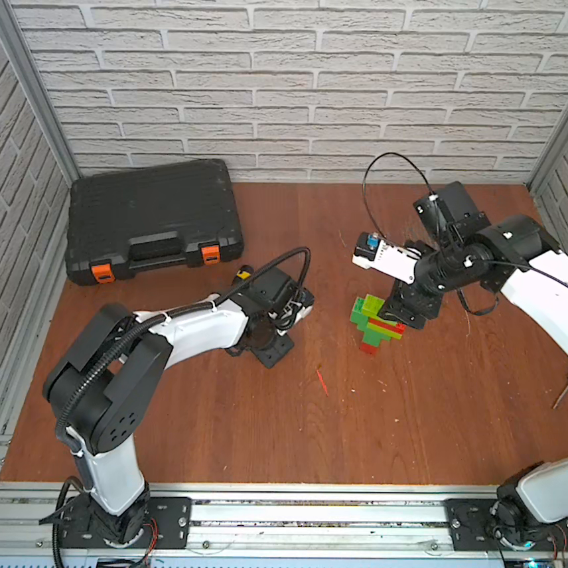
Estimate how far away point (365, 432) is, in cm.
85.0
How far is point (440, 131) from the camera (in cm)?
116.0
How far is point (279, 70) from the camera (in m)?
1.04
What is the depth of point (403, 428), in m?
0.86
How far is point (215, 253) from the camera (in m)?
1.03
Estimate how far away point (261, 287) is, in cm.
76.3
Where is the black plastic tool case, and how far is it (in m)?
(127, 224), 1.046 m
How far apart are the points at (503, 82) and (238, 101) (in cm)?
59.0
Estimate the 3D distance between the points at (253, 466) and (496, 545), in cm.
39.4
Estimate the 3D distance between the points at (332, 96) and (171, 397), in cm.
71.6
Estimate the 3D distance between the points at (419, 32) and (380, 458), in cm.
81.1
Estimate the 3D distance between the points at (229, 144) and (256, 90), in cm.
16.8
